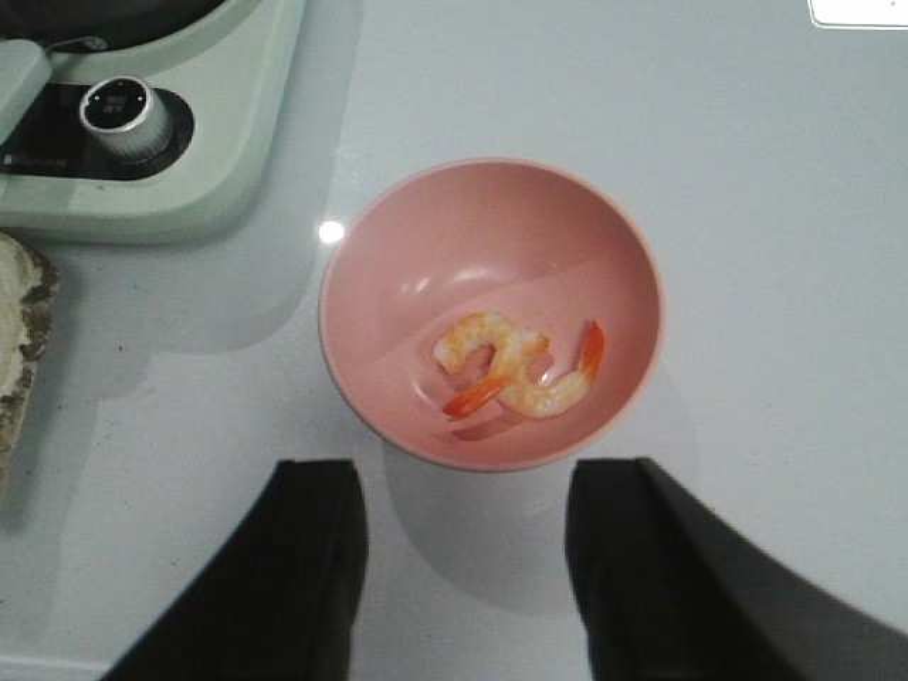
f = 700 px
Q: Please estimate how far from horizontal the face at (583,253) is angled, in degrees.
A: 58
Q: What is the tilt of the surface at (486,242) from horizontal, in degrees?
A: 55
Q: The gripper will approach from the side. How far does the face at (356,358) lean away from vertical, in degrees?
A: 21
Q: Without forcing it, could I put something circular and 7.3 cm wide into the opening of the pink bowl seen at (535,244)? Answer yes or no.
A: Yes.
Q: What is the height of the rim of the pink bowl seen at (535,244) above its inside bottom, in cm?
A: 4.8
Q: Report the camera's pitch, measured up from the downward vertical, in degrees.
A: 23
